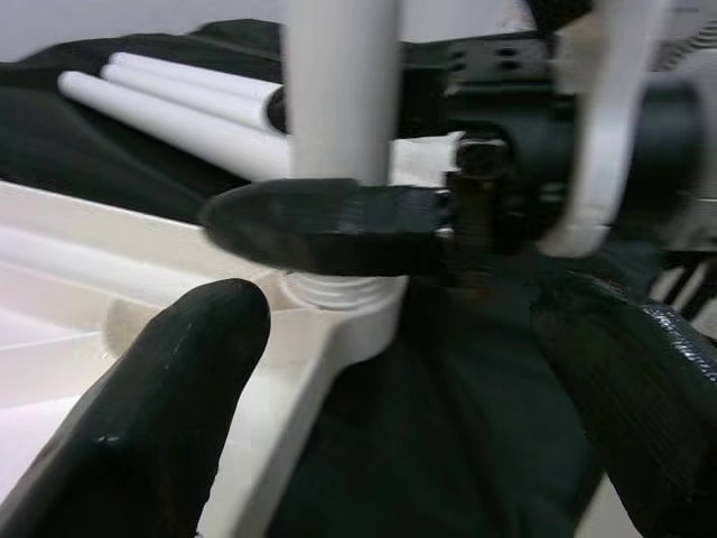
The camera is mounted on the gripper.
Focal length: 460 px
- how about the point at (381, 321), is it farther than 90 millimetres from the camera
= Yes.
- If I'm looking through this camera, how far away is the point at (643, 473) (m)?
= 0.066
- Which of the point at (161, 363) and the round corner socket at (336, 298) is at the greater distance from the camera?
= round corner socket at (336, 298)
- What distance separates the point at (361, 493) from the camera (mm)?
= 158
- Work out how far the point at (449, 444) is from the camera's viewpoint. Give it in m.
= 0.176
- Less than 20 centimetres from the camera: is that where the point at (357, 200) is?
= Yes.
